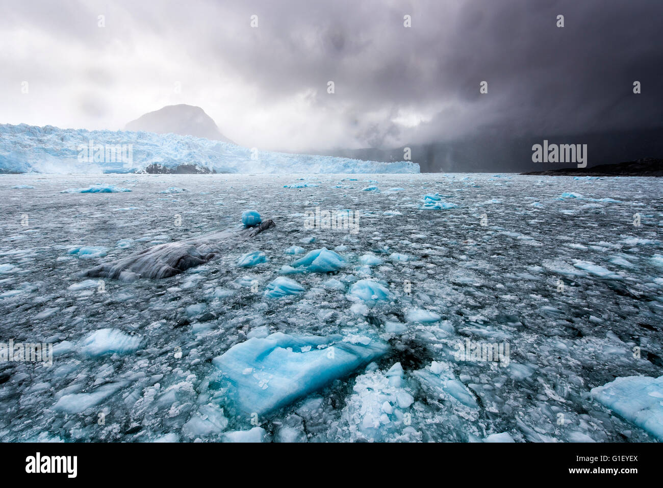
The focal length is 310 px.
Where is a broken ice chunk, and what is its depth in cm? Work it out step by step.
Location: (289, 368)
Edge pixels: (221, 381), (387, 347)
Size in pixels = √((387 - 221)² + (381 - 347)²) = 169 px
Actual size ≈ 224.2 cm
Distance from the camera = focal length · actual size / size in pixels = 310 · 224.2 / 169 = 411.3 cm
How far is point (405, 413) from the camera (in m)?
3.519
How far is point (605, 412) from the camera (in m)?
3.491
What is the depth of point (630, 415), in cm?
343.0
